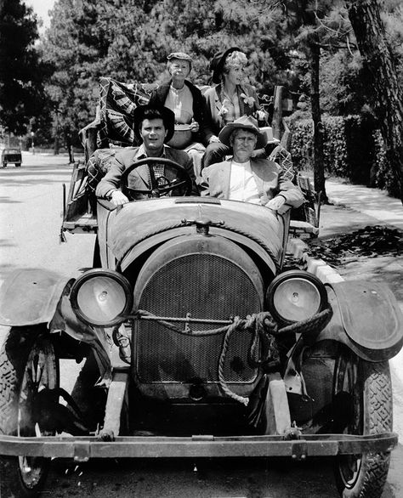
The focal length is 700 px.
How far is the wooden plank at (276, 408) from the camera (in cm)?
336.5
